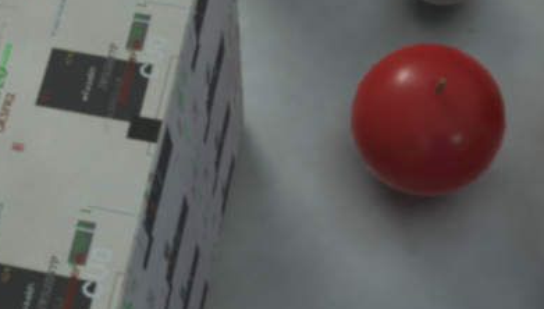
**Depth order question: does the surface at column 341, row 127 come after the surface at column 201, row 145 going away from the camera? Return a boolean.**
true

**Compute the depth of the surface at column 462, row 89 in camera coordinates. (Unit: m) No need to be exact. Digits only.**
0.41

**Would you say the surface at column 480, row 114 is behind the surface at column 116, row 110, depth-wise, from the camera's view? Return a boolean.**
true

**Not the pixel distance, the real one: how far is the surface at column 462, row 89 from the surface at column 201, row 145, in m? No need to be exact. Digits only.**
0.13

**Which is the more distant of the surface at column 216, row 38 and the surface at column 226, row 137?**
surface at column 226, row 137

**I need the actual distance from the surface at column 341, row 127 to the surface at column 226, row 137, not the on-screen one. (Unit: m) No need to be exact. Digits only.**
0.08

